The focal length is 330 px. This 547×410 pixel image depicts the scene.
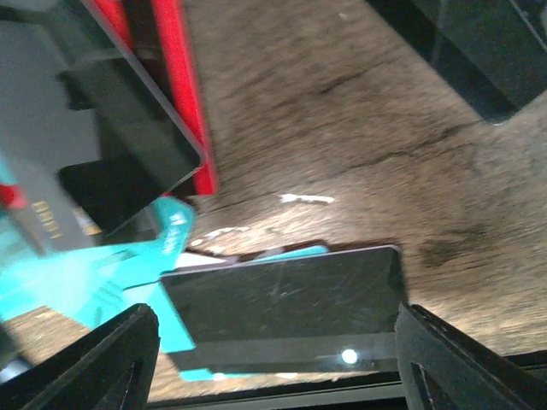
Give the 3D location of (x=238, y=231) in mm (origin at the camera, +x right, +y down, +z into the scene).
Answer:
(-11, 9, 111)

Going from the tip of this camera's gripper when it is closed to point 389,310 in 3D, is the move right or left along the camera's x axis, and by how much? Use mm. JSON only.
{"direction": "right", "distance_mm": 37}

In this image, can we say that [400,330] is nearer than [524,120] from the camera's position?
No

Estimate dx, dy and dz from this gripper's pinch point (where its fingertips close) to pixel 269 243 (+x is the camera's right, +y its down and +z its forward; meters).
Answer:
(-0.002, -0.022, 0.015)

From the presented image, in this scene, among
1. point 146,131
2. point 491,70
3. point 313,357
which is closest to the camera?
point 491,70

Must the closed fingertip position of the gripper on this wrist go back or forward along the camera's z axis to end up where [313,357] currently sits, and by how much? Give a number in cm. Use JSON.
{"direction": "forward", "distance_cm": 3.1}

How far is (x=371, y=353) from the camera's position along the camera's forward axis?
0.388ft

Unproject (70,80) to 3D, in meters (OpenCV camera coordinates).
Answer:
(-0.059, -0.037, 0.097)

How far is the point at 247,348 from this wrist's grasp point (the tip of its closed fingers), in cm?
4.4

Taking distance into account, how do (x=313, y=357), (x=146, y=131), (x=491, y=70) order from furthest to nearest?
1. (x=313, y=357)
2. (x=146, y=131)
3. (x=491, y=70)

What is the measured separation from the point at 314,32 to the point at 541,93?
0.174ft

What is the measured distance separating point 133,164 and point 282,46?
5.7cm

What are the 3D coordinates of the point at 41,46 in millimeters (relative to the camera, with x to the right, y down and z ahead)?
(-66, -45, 94)

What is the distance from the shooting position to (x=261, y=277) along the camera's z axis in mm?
114

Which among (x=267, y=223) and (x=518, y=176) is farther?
(x=267, y=223)

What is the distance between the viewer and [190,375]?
149 mm

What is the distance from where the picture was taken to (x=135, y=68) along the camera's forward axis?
91 mm

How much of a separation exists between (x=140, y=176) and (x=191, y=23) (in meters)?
0.047

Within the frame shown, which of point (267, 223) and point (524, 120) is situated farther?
point (267, 223)

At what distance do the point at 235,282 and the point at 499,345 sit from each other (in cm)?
8.8

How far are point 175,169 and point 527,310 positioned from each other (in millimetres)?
113

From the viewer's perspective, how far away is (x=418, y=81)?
79mm

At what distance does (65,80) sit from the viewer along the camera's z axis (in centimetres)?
9.7

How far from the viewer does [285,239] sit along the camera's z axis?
108mm

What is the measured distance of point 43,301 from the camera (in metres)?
0.154

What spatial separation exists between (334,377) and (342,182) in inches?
3.20

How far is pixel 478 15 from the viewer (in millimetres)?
71
